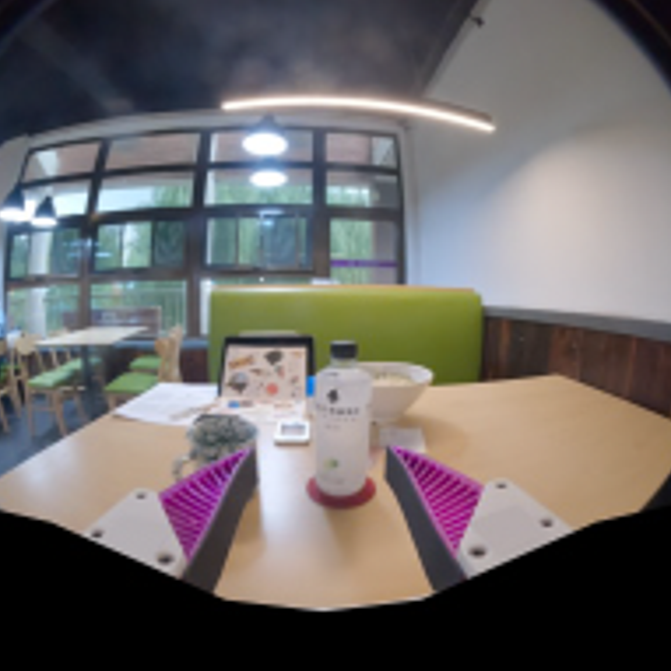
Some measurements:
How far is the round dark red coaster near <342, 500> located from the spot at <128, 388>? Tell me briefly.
Estimated: 199.7 cm.

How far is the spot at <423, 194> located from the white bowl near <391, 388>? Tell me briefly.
Estimated: 285.3 cm.

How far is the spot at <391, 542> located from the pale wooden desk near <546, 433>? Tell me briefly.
Estimated: 41.7 cm.

